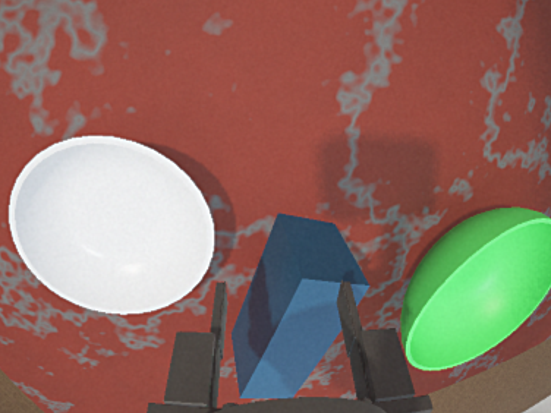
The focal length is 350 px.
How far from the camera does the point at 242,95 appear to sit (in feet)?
0.499

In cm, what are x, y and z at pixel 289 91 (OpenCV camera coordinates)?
(0.7, -5.3, 15.5)

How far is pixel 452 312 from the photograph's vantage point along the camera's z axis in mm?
257

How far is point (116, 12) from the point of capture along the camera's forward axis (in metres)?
0.121

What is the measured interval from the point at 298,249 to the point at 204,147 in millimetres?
65

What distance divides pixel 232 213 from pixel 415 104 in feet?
0.370

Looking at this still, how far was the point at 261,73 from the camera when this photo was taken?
149 mm

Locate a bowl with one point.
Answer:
(110, 224)

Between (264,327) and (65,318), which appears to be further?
(65,318)

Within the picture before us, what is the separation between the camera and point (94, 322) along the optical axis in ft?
0.677

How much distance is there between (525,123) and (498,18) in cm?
7.6

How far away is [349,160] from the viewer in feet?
0.591

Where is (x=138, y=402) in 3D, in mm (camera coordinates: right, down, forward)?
(-123, 177, 267)

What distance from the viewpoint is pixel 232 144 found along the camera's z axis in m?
0.163

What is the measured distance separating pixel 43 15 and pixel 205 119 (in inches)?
3.56

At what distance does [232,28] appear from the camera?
0.444 ft

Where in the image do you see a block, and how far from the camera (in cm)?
(292, 306), 15.3 cm
